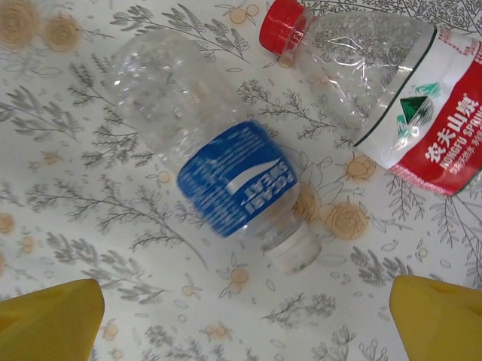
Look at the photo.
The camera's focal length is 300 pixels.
Does the blue label at column 239, row 173 have a width larger than 13 centimetres?
No
How far away from the viewer does the blue label at column 239, row 173 sit? A rough figure will do. Write numbers in words.
Fifteen centimetres
